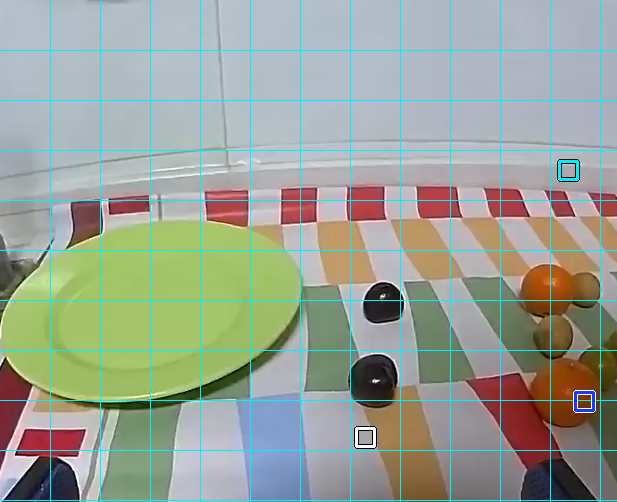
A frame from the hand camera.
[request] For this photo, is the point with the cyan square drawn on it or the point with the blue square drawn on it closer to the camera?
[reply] point with the blue square drawn on it
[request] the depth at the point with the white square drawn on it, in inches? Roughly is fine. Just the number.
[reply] 11
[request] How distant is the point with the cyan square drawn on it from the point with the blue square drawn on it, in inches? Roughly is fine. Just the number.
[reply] 14
